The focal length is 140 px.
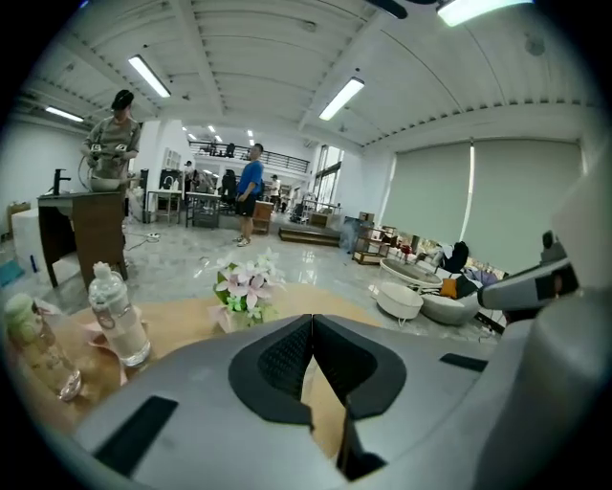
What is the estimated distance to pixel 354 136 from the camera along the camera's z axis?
2967 millimetres

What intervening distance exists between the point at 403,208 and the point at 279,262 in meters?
2.549

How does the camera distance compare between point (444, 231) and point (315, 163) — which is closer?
point (444, 231)

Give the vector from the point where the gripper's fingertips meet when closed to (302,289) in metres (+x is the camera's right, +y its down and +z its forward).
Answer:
(-0.035, 0.124, 0.444)

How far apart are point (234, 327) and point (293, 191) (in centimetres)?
579.8

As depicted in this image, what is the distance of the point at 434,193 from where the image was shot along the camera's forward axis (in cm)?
196.4

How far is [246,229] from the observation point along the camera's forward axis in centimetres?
224.0

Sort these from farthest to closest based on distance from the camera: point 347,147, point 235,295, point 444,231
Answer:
1. point 347,147
2. point 444,231
3. point 235,295

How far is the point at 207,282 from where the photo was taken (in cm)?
109.6

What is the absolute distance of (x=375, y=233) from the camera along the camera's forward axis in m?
2.949

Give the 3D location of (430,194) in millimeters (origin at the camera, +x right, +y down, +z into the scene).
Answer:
(2124, -872, 2031)

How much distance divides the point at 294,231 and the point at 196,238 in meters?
1.980

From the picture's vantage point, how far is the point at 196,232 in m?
2.360

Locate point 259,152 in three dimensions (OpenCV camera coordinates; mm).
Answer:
(-755, -1388, 1913)

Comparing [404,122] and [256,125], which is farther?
[256,125]

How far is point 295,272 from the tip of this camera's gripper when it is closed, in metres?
1.606

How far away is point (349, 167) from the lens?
4004 millimetres

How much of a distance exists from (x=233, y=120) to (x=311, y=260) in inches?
135.66

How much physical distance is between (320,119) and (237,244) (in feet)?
10.001

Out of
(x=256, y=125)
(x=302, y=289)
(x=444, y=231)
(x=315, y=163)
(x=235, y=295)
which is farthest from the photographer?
(x=315, y=163)

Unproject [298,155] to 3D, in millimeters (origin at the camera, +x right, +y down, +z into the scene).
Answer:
(-417, -3454, 5101)

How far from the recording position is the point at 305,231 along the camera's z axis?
3482 mm

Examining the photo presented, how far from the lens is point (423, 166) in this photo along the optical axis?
2.119m

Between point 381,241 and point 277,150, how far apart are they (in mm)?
4883

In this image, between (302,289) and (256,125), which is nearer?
(302,289)

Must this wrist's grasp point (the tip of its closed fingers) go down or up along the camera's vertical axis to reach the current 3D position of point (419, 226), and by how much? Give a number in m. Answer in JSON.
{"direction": "up", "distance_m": 0.379}

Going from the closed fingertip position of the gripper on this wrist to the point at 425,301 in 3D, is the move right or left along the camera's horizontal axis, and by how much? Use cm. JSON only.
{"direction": "right", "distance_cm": 112.6}
